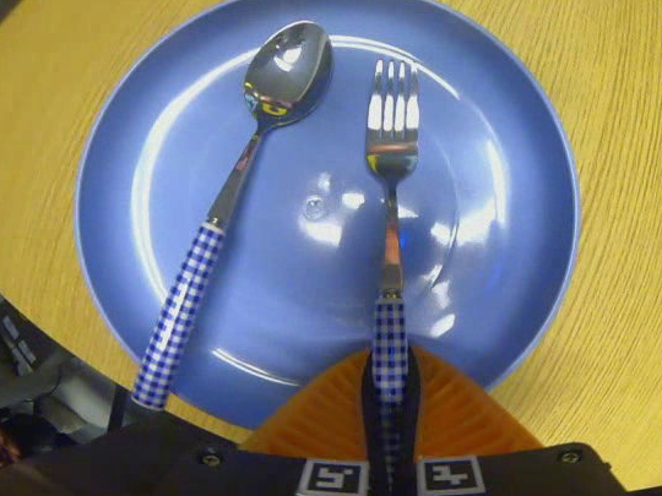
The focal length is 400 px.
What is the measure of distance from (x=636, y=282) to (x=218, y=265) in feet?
0.648

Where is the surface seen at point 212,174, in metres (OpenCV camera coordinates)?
(-0.052, -0.035, 0.167)

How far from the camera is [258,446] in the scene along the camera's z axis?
8.8cm

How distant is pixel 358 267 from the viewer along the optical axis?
0.531 ft

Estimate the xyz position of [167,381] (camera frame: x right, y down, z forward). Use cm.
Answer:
(-6.4, 6.0, 13.7)

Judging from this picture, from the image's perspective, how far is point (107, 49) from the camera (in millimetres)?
183

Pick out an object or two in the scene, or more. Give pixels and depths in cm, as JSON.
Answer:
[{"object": "spoon", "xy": [286, 72], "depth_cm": 14.9}, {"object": "worktop", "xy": [642, 143], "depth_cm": 15.4}, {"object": "fork", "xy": [391, 229], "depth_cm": 15.4}, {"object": "blue plate", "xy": [508, 107], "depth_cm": 14.5}]

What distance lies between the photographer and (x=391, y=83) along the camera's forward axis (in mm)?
157

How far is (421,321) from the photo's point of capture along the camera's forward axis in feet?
0.514

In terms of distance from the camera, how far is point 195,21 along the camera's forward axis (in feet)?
0.465

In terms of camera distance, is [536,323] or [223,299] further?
[223,299]

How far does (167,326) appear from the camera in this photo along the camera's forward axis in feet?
0.458

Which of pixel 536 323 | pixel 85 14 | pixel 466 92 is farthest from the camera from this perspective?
pixel 85 14

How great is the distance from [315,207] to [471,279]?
0.072 m

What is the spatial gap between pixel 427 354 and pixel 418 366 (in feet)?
0.033

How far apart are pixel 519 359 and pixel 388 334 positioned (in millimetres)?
50

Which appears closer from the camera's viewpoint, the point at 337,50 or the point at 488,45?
the point at 488,45

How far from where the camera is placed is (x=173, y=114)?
0.538 feet
